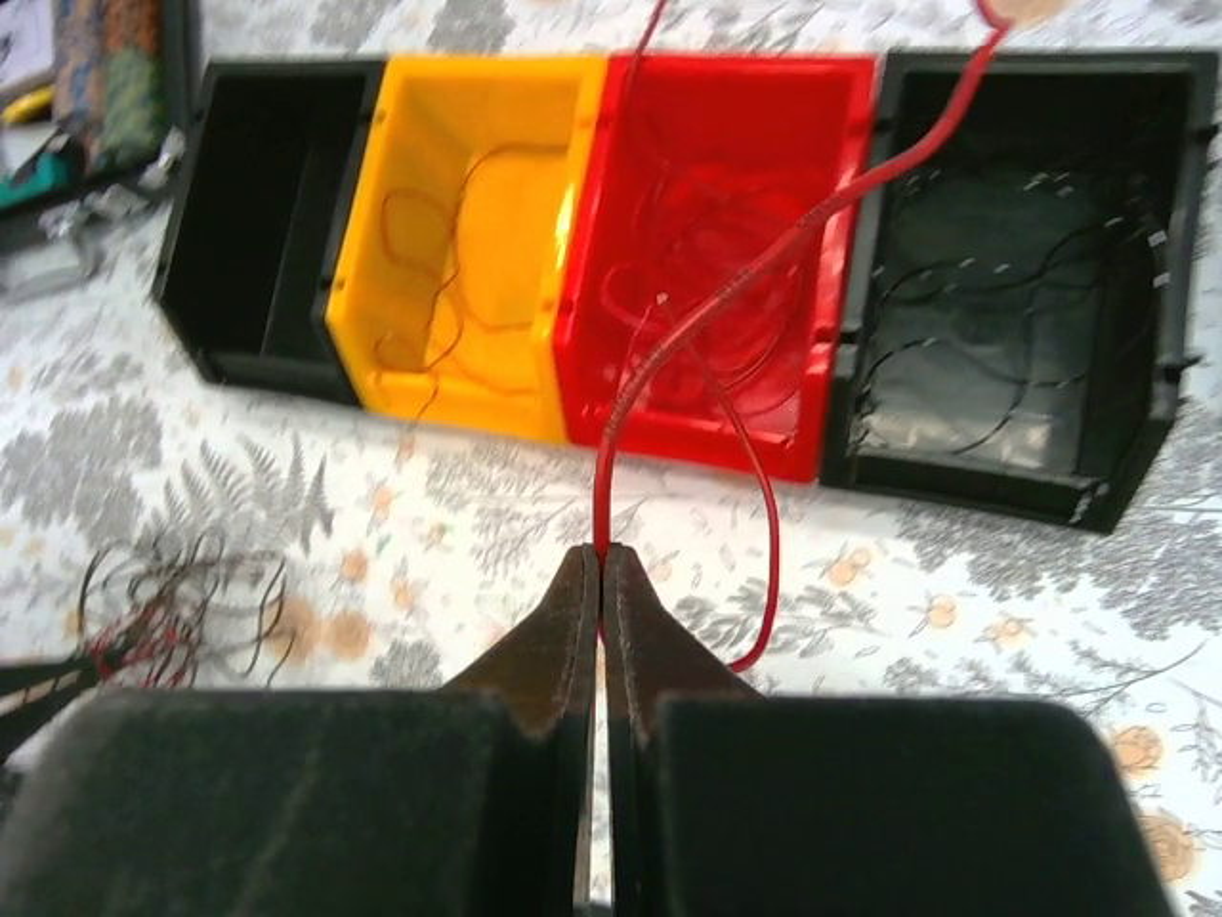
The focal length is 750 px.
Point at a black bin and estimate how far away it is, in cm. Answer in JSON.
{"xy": [1012, 362], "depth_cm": 34.6}
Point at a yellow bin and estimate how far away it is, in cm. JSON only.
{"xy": [478, 153], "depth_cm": 44.1}
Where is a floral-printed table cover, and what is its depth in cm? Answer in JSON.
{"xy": [422, 535], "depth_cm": 42.9}
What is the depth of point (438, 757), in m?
0.032
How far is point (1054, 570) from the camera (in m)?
0.334
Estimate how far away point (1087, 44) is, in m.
0.357
